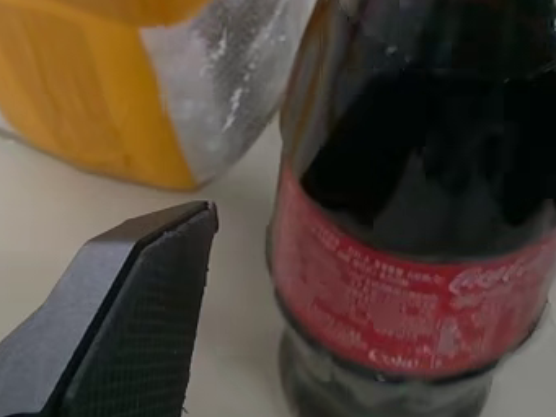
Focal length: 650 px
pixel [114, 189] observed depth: 0.219 m
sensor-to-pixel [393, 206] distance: 0.097 m
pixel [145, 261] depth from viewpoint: 0.078 m
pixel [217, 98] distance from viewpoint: 0.198 m
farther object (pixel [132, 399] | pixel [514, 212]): pixel [514, 212]
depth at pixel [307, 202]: 0.109 m
